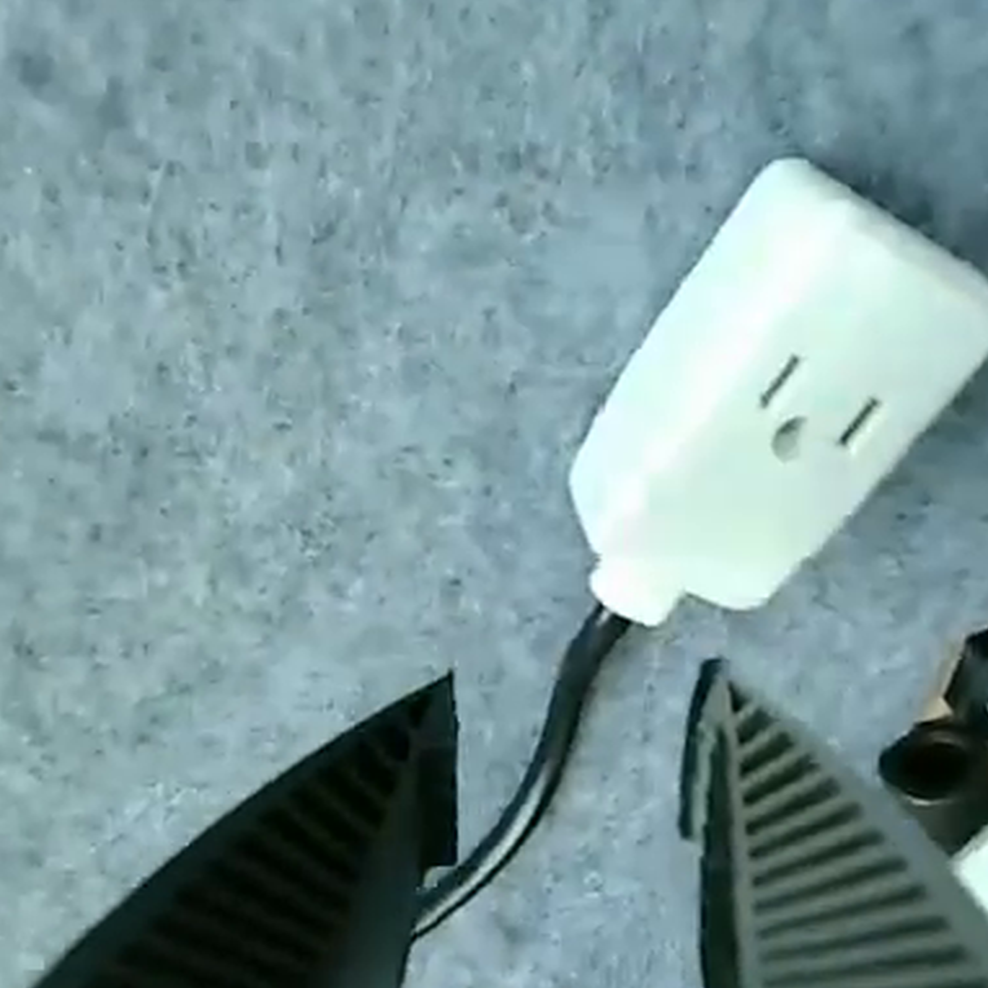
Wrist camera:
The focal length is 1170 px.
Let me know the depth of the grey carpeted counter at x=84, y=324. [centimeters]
13.3 cm
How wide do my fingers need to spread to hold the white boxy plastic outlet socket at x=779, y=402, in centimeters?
3.2 cm
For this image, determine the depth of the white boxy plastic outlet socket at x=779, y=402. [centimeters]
13.1 cm
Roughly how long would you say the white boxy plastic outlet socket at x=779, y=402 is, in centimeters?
5.7 cm
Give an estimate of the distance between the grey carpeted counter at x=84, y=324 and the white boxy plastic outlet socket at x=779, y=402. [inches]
3.1 in
